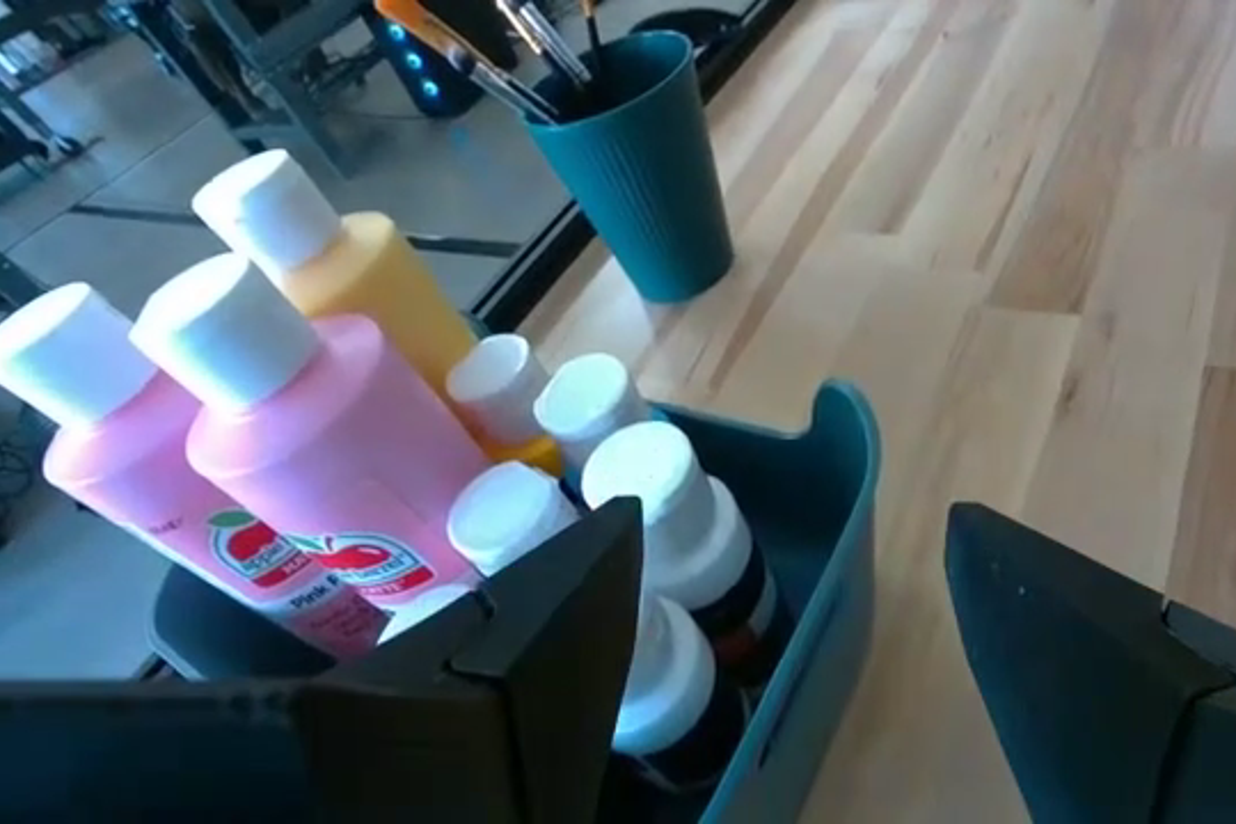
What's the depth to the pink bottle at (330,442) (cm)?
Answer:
Depth: 15.6 cm.
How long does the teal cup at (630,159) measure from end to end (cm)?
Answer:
Probably 12.0 cm.
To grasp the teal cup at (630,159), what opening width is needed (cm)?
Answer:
Probably around 6.8 cm.
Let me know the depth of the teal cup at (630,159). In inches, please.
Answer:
It's about 12.2 in away.
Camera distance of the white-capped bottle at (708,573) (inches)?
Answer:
I'd estimate 7.0 in.
